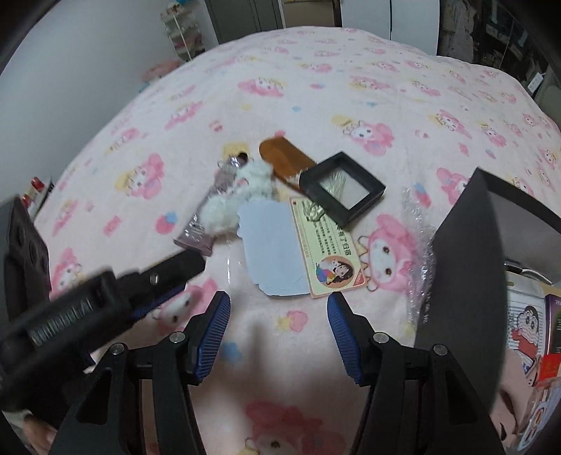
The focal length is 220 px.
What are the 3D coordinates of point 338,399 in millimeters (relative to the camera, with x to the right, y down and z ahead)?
(48, 126, 130)

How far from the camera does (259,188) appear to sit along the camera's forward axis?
221 mm

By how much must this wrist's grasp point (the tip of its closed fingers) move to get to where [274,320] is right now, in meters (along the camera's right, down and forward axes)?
(-0.004, 0.031, 0.042)

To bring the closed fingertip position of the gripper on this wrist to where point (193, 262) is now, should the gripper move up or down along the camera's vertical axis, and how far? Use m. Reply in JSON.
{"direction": "up", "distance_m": 0.022}

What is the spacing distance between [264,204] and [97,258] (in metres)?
0.23

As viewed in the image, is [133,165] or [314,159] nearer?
[314,159]

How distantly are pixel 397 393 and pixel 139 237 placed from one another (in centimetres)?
27.8

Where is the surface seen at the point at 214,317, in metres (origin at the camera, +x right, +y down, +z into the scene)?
(-0.030, 0.037, 0.095)

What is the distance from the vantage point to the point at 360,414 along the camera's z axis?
0.12m

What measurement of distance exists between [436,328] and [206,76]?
2.242 feet

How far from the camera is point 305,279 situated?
0.19 metres

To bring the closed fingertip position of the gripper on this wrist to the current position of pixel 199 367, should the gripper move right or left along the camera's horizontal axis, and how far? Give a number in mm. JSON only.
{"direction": "left", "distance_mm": 30}

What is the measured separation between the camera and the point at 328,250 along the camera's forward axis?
0.652ft

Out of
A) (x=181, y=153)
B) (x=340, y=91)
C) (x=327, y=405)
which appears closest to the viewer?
(x=327, y=405)

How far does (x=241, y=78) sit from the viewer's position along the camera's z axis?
1.136 ft

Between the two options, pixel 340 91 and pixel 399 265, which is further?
pixel 340 91

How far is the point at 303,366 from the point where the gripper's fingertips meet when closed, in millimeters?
69

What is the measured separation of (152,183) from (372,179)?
288 millimetres

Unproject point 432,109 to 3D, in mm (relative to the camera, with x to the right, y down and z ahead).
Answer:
(314, -264, 294)

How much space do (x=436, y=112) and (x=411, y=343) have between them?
0.42 metres

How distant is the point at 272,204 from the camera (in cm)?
22.1

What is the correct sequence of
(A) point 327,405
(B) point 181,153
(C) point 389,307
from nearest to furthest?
1. (A) point 327,405
2. (C) point 389,307
3. (B) point 181,153

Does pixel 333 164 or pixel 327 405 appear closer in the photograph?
pixel 327 405

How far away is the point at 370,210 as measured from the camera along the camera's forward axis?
21.2 centimetres

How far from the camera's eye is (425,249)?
0.592ft

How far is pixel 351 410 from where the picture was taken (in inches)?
4.87

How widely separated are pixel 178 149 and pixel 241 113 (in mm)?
117
